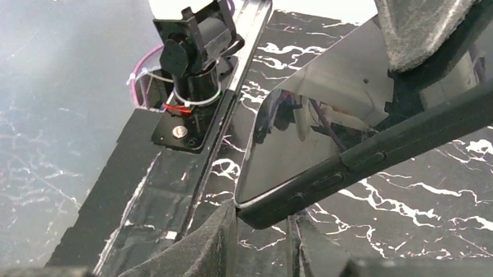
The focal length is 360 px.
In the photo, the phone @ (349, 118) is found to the right of the gripper.
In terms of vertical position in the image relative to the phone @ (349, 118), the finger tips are further down.
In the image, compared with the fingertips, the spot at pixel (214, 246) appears lower.
